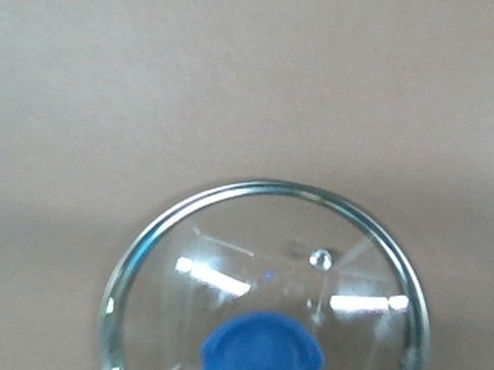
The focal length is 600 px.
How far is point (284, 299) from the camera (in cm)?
32.4
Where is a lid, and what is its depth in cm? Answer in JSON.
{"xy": [267, 333], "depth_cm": 27.1}
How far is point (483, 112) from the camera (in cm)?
32.4
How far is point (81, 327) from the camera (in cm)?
31.9
